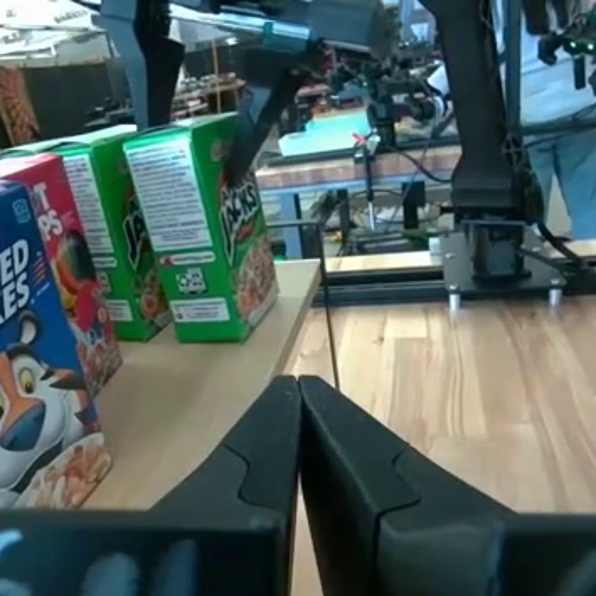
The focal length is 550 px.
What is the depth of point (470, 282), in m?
0.645
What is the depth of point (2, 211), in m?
0.173
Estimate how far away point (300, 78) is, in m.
0.291
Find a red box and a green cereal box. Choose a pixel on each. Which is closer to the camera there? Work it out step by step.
Red box: at (37, 170), depth: about 25.2 cm
Green cereal box: at (202, 211), depth: about 28.5 cm
Depths: 25.2 < 28.5
Answer: red box
